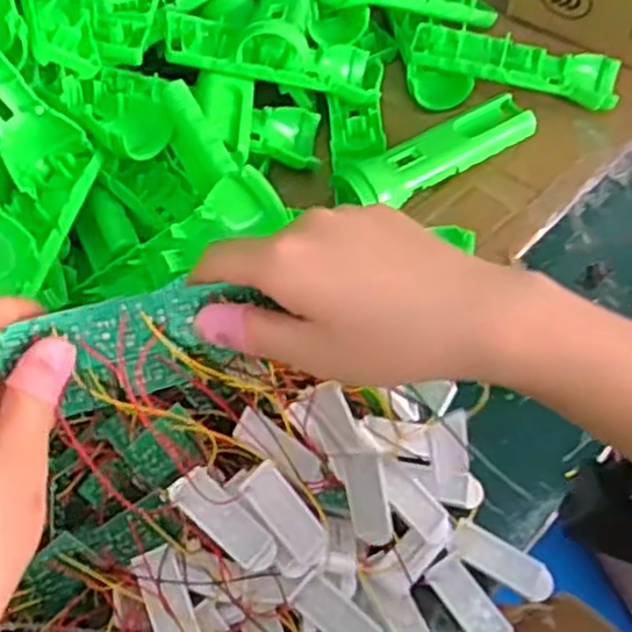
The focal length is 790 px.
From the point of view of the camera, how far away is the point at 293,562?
39.2cm

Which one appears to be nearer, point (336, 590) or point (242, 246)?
point (242, 246)

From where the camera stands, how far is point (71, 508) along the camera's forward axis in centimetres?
40.3

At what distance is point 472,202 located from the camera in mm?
578

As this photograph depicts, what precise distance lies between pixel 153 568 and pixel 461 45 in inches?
18.11

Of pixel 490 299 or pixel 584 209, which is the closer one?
pixel 490 299

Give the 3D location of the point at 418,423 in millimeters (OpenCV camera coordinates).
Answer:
(61, 63, 465)

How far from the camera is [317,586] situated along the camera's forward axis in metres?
0.397

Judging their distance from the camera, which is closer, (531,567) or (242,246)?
(242,246)

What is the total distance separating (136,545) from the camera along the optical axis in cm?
38.5

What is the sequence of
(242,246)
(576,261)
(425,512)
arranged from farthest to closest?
1. (576,261)
2. (425,512)
3. (242,246)

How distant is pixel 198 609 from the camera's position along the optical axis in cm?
39.2

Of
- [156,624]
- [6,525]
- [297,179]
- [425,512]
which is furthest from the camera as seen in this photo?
[297,179]

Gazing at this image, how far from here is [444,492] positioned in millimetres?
454

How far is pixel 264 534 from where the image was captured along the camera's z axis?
0.388 meters

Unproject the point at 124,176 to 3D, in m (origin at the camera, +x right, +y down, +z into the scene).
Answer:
(-0.128, -0.094, 0.527)

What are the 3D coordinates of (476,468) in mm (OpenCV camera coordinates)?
(96, 91, 472)

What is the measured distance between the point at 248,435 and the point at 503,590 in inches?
6.51

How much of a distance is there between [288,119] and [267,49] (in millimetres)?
54

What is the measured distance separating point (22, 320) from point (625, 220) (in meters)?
0.434

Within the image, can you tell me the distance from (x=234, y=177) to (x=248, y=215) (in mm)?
27

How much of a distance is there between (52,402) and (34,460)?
2.8 centimetres

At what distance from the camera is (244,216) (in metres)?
0.485
